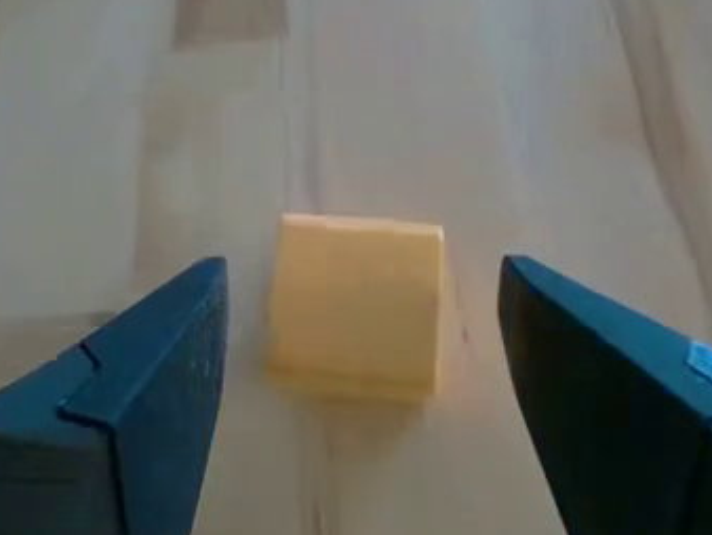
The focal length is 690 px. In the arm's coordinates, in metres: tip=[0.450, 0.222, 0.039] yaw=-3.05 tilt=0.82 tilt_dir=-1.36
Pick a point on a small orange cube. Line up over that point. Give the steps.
Small orange cube: at (354, 306)
Where the gripper would land: (375, 307)
Offset right in the picture ~ -0.003 m
Offset up in the picture ~ 0.000 m
Picture right, in the arm's axes = (cos(yaw), sin(yaw)) = (cos(-3.05), sin(-3.05)) = (-0.996, -0.091)
Picture up, in the arm's axes = (-sin(yaw), cos(yaw)) = (0.091, -0.996)
Move = offset right * picture right + offset up * picture up = -0.003 * (-0.996, -0.091) + 0.000 * (0.091, -0.996) = (0.003, 0.000) m
Goal = tip + move = (0.450, 0.222) + (0.003, 0.000) = (0.453, 0.222) m
Length of the move = sqrt(0.003**2 + 0.000**2) = 0.003 m
Lined up before the move (within 0.02 m)? 0.003 < 0.02, so yes
